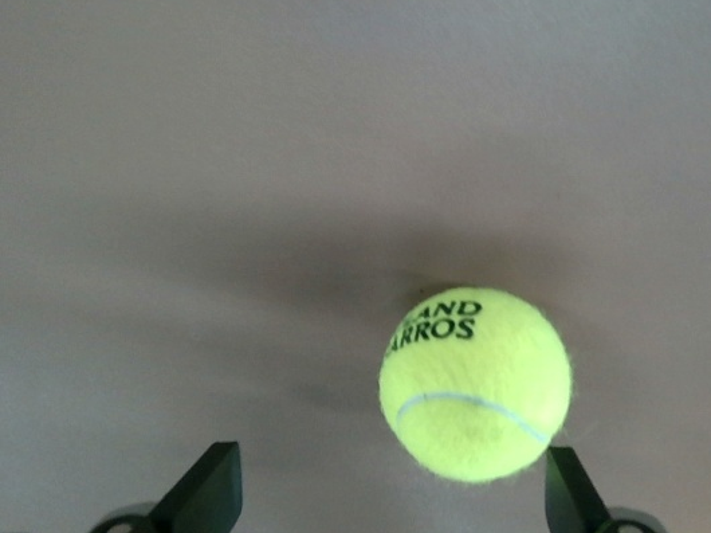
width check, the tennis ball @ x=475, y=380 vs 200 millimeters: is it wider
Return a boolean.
false
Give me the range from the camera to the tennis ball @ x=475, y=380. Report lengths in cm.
around 15.7 centimeters
